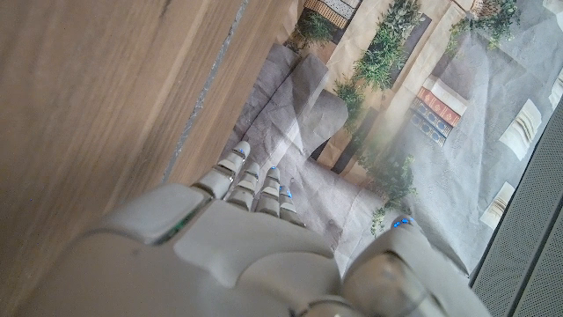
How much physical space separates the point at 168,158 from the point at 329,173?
425 mm

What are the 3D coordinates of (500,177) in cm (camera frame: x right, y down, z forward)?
(63.1, 3.2, 57.6)

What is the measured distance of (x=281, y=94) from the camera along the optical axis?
538mm

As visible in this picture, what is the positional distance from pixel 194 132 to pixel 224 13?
0.489 feet

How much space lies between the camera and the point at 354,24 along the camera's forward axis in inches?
20.40

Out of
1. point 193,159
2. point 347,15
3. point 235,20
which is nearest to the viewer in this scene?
point 235,20

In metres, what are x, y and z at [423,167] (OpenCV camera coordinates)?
(0.392, 0.006, 0.557)

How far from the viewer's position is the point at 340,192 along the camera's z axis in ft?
1.889

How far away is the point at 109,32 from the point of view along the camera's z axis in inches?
4.50

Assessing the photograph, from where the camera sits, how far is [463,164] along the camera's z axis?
56.9cm

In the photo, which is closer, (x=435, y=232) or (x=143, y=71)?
(x=143, y=71)

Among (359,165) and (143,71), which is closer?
(143,71)

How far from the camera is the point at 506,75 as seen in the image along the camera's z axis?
554 mm

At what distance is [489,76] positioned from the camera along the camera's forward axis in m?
0.552

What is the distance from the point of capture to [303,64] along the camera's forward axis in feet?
1.700

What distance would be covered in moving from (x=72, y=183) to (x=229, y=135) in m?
0.376

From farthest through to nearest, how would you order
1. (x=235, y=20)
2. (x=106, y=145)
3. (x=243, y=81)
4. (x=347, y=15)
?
(x=347, y=15) > (x=243, y=81) > (x=235, y=20) > (x=106, y=145)

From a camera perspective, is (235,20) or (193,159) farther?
(193,159)

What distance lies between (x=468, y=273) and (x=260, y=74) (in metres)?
0.806

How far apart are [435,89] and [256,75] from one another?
1.611 ft

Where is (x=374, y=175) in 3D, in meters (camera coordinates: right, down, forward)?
(0.250, 0.026, 0.551)

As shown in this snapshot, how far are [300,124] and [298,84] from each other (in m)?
0.100

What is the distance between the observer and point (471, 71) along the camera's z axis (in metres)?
0.546
